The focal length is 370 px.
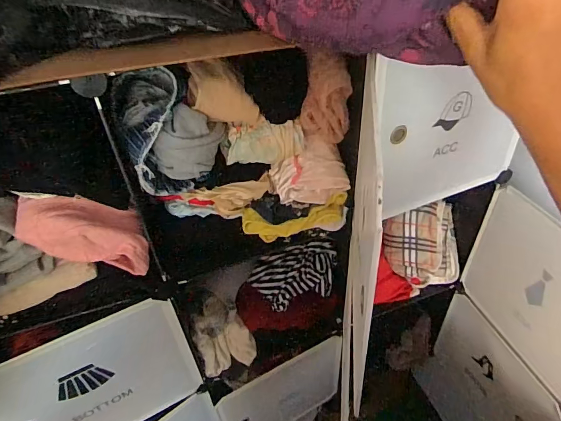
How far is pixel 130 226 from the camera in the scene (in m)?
0.52

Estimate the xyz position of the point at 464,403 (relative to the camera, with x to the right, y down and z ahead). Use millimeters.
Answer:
(537, 561, 1081)

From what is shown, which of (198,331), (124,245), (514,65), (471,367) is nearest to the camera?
(514,65)

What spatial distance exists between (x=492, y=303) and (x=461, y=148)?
0.48m

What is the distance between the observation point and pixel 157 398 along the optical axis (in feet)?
2.56

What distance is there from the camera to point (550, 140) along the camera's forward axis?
0.30 metres

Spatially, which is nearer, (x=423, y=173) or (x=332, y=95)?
(x=332, y=95)

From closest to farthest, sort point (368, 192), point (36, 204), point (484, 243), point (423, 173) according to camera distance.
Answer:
point (36, 204), point (368, 192), point (423, 173), point (484, 243)

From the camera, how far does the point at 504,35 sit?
269 millimetres

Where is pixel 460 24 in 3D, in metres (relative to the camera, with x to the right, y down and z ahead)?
(0.148, -0.153, 0.305)

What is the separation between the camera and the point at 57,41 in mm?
388

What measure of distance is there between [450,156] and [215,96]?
0.43 metres

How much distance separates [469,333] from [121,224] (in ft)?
3.23

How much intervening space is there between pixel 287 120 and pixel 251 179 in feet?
0.37

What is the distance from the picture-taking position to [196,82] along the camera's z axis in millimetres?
509

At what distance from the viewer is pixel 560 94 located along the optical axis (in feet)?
0.90

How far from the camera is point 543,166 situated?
31.0cm

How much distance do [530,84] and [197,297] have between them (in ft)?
2.21

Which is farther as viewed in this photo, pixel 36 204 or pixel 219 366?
pixel 219 366

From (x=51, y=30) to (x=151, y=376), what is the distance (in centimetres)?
62.9

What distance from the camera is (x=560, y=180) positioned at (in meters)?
0.31

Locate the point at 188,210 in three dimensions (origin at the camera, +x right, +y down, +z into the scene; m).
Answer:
(-0.154, 0.000, 0.617)

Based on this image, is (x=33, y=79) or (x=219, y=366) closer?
(x=33, y=79)
